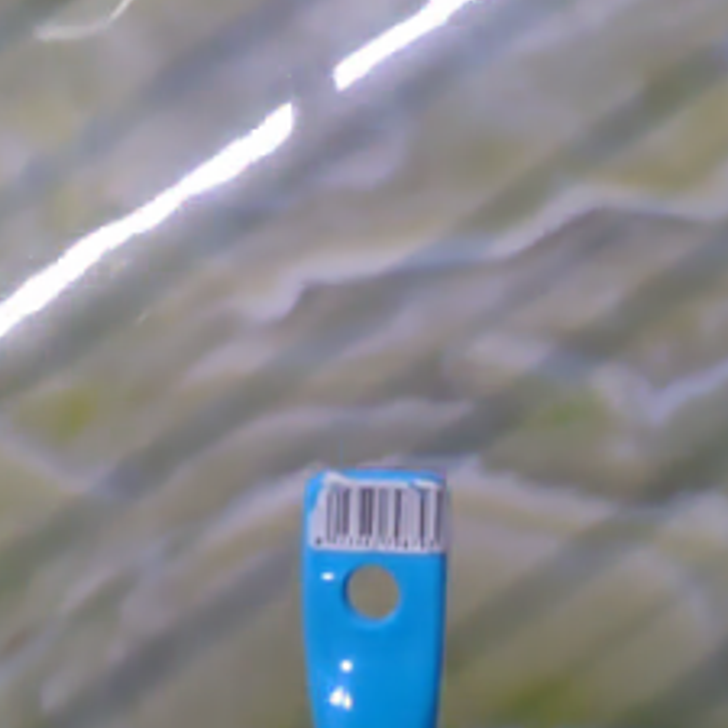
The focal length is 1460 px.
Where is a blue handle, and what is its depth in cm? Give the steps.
Location: (376, 506)
Edges: (308, 681), (438, 681)
Size in pixels = 438 - 308 = 130 px
Real size ~ 1.4 cm
Depth = focal length * real size / size in pixels = 1460 * 1.4 / 130 = 15.7 cm
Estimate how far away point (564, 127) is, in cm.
36.4
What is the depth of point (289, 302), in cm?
36.3
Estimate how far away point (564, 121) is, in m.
0.36
